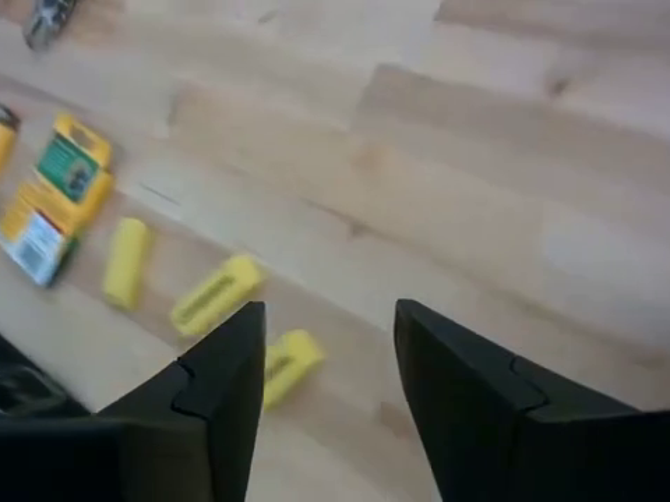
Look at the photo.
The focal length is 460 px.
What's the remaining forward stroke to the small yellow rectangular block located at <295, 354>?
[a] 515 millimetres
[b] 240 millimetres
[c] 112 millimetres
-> [c] 112 millimetres
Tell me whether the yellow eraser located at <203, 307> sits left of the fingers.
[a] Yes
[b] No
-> [a] Yes
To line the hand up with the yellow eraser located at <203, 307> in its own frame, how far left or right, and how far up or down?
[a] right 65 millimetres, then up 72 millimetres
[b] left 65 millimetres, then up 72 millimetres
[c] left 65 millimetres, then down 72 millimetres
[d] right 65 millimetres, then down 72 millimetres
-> [c] left 65 millimetres, then down 72 millimetres
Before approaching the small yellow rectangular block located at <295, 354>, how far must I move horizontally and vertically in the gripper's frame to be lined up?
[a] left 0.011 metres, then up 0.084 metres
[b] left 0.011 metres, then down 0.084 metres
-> [b] left 0.011 metres, then down 0.084 metres
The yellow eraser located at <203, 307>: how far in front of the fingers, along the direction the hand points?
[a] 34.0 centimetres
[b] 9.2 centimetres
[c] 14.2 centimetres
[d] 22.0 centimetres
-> [c] 14.2 centimetres
